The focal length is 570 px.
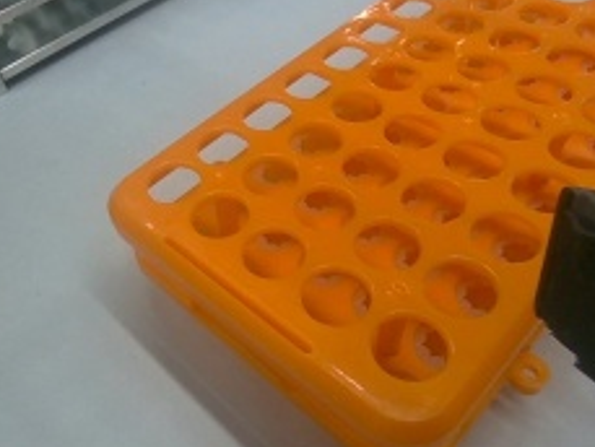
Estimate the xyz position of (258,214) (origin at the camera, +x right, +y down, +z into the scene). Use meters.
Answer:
(-0.012, -0.003, 0.171)

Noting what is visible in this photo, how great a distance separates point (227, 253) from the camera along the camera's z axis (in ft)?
0.530

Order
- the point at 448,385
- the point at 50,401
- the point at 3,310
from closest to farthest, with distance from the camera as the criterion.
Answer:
1. the point at 448,385
2. the point at 50,401
3. the point at 3,310

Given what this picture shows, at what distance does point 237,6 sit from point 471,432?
11.02 inches

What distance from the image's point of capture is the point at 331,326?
0.147m

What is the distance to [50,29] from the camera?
1.018ft

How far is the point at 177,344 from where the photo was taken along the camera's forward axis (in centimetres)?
19.8

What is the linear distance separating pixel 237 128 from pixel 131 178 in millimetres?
41

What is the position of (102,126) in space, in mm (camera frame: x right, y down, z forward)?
(-101, -50, 280)

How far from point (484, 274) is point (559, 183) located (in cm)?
4.5

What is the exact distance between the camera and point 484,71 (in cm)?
22.0

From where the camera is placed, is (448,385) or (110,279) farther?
(110,279)

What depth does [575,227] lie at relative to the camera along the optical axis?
0.271ft

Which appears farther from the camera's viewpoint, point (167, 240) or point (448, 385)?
point (167, 240)

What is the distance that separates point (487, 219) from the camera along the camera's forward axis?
169 mm

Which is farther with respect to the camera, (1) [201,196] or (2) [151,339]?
(2) [151,339]

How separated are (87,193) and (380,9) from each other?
153 millimetres

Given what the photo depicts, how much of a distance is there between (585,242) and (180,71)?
0.871 feet

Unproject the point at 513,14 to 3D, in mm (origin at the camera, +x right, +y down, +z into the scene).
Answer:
(85, -84, 237)

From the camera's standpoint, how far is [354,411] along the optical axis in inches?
5.28

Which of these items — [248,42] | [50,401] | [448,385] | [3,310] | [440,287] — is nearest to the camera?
[448,385]

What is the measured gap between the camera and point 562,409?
18.4cm

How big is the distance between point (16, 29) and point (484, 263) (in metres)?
0.275
